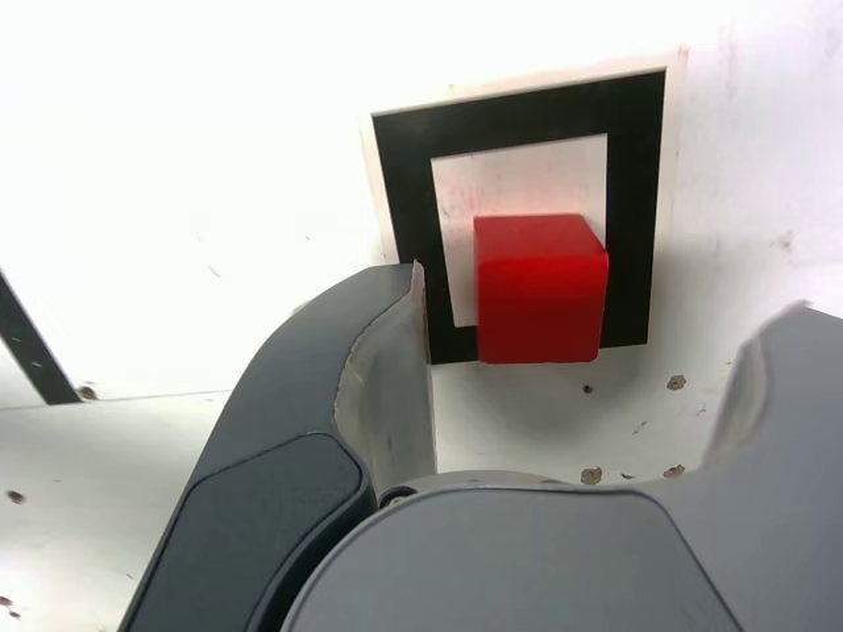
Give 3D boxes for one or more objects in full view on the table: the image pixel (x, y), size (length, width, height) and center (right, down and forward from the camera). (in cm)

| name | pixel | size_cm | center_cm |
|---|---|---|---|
| red cube | [540, 279] | [4.1, 4.0, 4.1] | [3.9, -1.2, 18.4] |

